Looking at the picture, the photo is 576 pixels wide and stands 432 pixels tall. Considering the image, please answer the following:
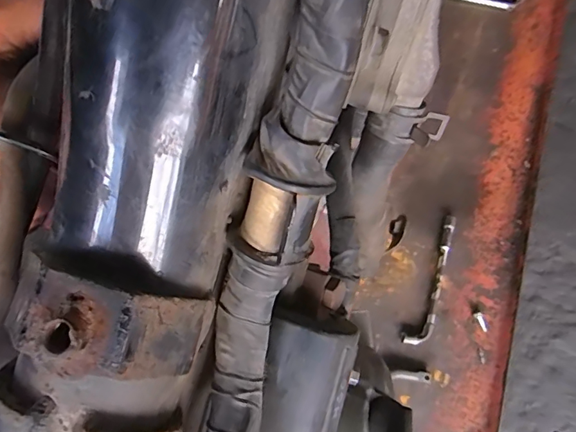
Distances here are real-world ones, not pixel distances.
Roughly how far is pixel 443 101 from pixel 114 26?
62.3 centimetres

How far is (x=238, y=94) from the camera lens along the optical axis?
0.356 feet

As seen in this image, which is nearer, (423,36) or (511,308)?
(423,36)

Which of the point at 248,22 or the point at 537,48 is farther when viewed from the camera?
the point at 537,48

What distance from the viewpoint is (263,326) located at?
0.140 metres

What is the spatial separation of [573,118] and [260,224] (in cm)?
125.6

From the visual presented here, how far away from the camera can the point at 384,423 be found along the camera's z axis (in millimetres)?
241

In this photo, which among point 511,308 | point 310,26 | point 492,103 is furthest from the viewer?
point 492,103

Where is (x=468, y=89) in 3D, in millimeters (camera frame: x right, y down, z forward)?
(245, -173, 659)

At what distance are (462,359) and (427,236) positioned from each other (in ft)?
0.509

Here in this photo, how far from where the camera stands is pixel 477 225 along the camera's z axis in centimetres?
62.9

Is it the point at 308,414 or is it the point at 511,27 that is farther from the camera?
the point at 511,27

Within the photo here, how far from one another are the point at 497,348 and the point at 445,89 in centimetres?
34.2

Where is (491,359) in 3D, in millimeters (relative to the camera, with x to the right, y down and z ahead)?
(247, 174, 592)

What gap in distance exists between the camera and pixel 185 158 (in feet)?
0.351

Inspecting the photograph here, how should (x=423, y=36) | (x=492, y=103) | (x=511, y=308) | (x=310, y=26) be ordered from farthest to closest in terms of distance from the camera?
(x=492, y=103) > (x=511, y=308) > (x=423, y=36) > (x=310, y=26)

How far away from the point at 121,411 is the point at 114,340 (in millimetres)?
29

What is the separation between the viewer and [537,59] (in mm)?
690

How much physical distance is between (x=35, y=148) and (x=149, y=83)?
0.070m

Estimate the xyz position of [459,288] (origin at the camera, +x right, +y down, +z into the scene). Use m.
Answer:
(0.216, 0.091, 0.610)

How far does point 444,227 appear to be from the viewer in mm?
614

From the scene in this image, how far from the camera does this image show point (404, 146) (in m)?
0.169

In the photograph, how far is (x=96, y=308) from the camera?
0.343 ft
